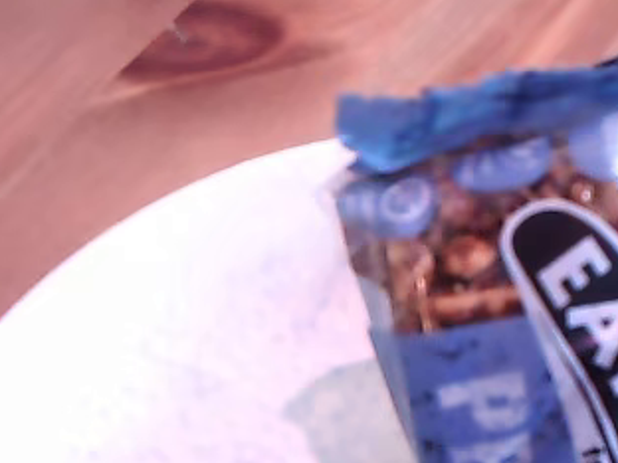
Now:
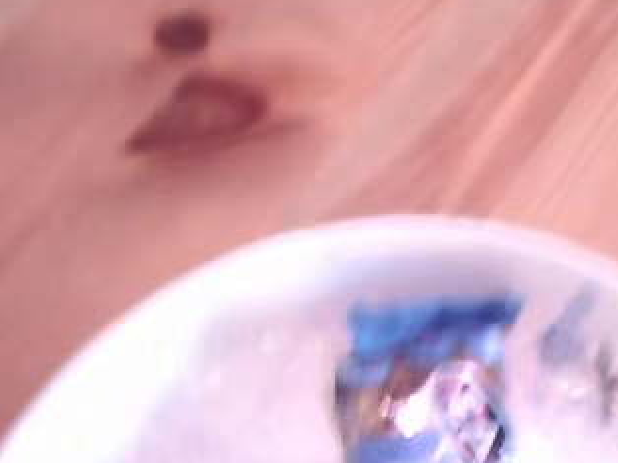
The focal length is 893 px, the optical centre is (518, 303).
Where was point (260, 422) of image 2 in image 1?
[269, 364]
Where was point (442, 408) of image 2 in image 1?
moved
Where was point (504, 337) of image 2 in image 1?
hidden
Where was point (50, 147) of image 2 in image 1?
[42, 70]
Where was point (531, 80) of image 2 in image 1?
[578, 7]
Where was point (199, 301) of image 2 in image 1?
[197, 209]
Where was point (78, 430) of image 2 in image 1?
[49, 355]
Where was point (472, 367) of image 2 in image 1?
moved
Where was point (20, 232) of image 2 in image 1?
[3, 160]
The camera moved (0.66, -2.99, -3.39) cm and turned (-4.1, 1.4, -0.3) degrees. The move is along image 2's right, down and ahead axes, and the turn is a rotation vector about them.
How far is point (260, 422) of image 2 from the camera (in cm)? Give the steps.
Match in image 1: (269, 364)
Lens distortion: small
With the camera's turn undone = (269, 364) rotated by (4.1, -1.4, 0.3) degrees = (246, 299)
Parallax in y = 299 − 422 = -123 px
Pixels from centre = 299 − 303 = -4 px
Depth = (focal length × move down − pixels from centre × move ahead) ÷ parallax = (893 × (-2.99) − (-4) × (-3.39)) ÷ (-123) = (-2670.07 − 13.56) ÷ (-123) = -2683.63 ÷ (-123) = 21.8 cm
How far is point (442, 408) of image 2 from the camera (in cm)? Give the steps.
Match in image 1: it moved, so can't triangulate
Estimated depth ≈ 22.4 cm
